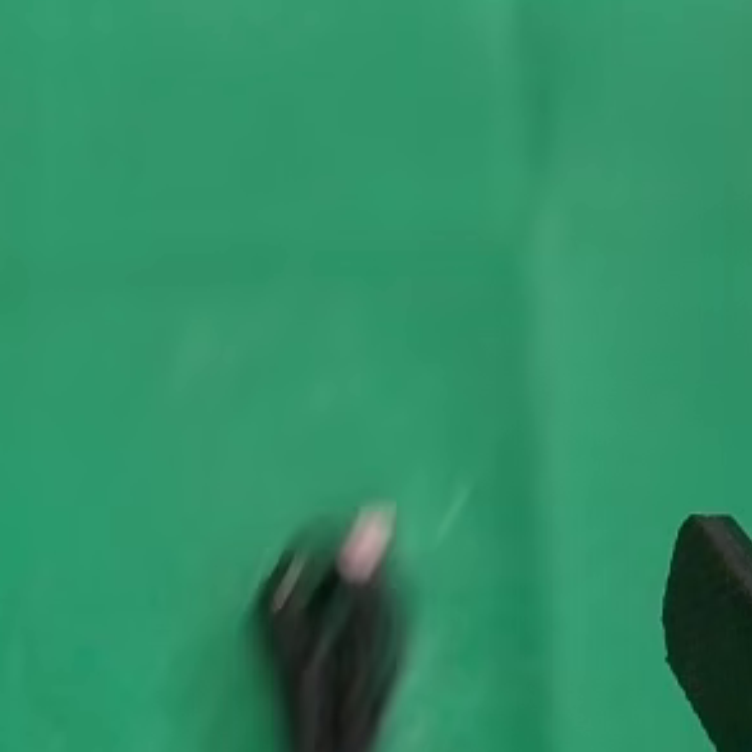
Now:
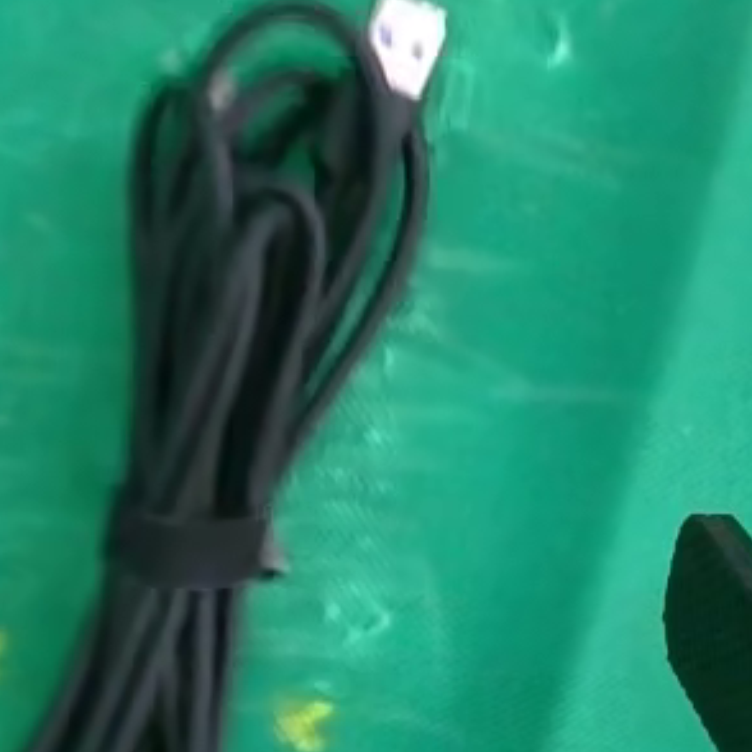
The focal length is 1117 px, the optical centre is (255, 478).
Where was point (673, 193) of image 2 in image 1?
[517, 609]
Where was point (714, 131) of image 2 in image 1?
[529, 572]
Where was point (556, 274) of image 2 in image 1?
[467, 667]
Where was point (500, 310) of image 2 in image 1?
[442, 693]
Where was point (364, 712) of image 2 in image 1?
out of view
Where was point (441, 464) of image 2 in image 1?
out of view
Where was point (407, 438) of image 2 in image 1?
out of view
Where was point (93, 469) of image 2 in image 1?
out of view
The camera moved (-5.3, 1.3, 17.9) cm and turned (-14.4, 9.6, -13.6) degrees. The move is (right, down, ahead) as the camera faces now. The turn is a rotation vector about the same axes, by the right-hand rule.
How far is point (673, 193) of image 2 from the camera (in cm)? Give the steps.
Same point in image 1: (517, 609)
Lens distortion: small
Corrected for the turn = (517, 609) rotated by (14.4, -9.6, 13.6) degrees = (322, 364)
Disparity in x = 322 - 673 = -351 px
Pixels from centre = 322 - 255 = 67 px
Depth = (focal length * move right - pixels from centre * move ahead) / disparity = (1117 * (-5.3) - 67 * 17.9) / (-351) = (-5920.1 - 1199.3) / (-351) = -7119.4 / (-351) = 20.3 cm
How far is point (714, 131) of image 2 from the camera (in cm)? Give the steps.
Same point in image 1: (529, 572)
Lens distortion: small
Corrected for the turn = (529, 572) rotated by (14.4, -9.6, 13.6) degrees = (342, 331)
Disparity in x = 342 - 714 = -372 px
Pixels from centre = 342 - 255 = 87 px
Depth = (focal length * move right - pixels from centre * move ahead) / disparity = (1117 * (-5.3) - 87 * 17.9) / (-372) = (-5920.1 - 1557.3) / (-372) = -7477.4 / (-372) = 20.1 cm
